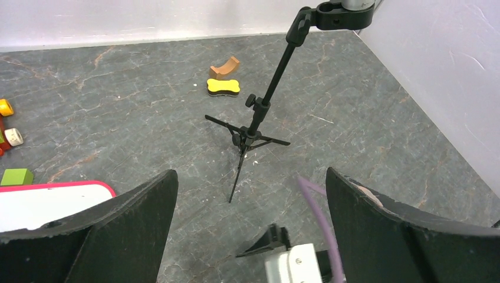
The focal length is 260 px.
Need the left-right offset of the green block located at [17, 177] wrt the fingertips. Left by 34 cm.
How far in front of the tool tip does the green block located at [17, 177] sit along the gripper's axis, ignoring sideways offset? 11 cm.
